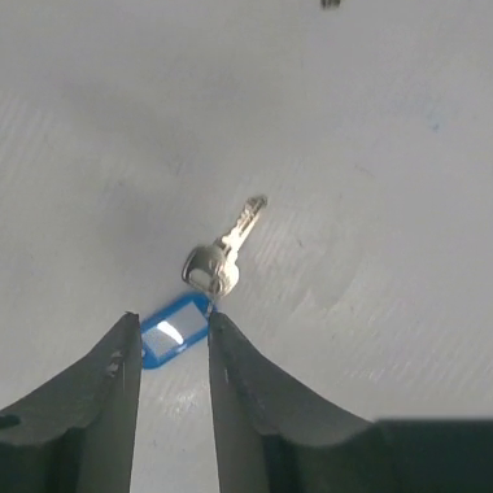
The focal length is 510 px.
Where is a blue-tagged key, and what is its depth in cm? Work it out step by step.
Position in the image: (178, 326)
Endpoints: (162, 311), (186, 349)
Size in pixels = sqrt((186 - 162)^2 + (349 - 311)^2) = 45 px
Physical size ≈ 2.2 cm
Depth = focal length * physical size / size in pixels = 510 * 2.2 / 45 = 24.9 cm
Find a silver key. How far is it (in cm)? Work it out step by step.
Position in the image: (209, 271)
Endpoints: (199, 289), (262, 195)
Size in pixels = sqrt((262 - 199)^2 + (289 - 195)^2) = 113 px
Physical size ≈ 5.2 cm
Depth = focal length * physical size / size in pixels = 510 * 5.2 / 113 = 23.5 cm
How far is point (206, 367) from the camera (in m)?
0.24
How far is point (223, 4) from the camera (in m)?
0.21
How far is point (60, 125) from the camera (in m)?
0.22
